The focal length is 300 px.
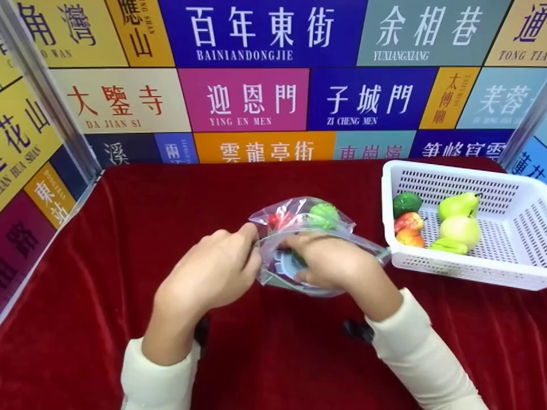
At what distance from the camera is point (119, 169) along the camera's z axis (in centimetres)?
83.5

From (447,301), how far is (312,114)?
0.52m

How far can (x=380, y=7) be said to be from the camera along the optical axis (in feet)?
1.97

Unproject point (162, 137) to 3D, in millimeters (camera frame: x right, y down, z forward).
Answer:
(-293, -178, 820)

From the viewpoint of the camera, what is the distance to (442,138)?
2.687 feet

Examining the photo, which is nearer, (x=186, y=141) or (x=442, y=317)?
(x=442, y=317)

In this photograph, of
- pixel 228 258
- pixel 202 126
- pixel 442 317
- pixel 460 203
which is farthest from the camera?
pixel 202 126

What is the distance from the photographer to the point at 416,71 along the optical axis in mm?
698

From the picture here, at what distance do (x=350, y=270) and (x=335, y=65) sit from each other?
520 mm

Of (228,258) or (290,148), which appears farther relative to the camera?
(290,148)

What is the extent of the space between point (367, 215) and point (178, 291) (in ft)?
1.63

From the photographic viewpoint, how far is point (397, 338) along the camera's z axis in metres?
0.36

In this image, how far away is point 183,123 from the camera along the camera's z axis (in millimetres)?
793

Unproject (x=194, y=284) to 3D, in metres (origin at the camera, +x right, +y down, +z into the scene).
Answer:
(-0.077, 0.079, 0.301)

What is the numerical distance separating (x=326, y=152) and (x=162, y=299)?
2.114ft

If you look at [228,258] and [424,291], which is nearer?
[228,258]

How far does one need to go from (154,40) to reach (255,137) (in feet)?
1.01

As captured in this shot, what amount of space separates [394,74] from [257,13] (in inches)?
13.48

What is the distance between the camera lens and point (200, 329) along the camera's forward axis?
1.284 feet

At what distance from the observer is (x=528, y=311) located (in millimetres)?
505

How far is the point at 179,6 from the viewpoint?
1.996 ft

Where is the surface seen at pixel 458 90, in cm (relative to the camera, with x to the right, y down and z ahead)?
(46.1, -28.6, 72.3)

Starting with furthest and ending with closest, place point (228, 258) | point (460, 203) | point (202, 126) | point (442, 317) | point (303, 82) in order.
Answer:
1. point (202, 126)
2. point (303, 82)
3. point (460, 203)
4. point (442, 317)
5. point (228, 258)
